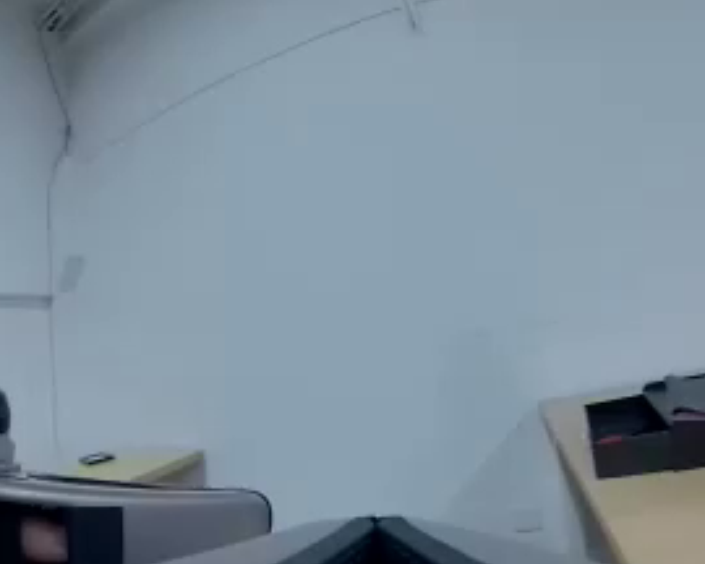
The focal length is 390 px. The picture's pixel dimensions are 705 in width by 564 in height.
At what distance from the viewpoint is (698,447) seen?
39.6cm

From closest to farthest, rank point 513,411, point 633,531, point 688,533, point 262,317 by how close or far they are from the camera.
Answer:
point 688,533 → point 633,531 → point 513,411 → point 262,317

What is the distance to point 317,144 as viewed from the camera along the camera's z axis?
1.375 meters

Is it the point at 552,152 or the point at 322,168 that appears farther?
the point at 322,168

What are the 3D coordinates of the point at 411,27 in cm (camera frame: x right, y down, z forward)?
(19.0, -90.1, 126.4)

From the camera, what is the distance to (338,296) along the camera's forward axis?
1.295m

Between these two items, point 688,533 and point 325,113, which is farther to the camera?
point 325,113

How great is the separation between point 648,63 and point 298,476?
1.787 metres

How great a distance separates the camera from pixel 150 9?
76.52 inches

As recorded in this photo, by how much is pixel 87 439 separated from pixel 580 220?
8.128 feet

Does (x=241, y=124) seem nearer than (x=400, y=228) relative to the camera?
No

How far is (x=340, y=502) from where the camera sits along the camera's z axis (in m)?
1.235

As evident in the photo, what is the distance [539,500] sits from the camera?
97.0 cm

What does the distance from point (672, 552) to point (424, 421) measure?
0.882 meters

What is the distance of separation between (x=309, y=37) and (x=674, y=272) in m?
1.501

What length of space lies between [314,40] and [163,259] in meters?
1.094

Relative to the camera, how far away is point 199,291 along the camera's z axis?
155.1 cm

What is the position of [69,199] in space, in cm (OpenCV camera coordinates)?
(-158.4, -47.7, 198.0)

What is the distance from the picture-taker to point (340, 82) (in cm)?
136.0

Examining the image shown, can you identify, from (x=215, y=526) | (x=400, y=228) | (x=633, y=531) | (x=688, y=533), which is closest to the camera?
(x=215, y=526)

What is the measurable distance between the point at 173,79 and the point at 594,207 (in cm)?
187.7

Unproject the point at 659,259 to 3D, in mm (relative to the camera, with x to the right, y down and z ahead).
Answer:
(832, -75, 895)

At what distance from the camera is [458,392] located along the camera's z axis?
1.105 metres
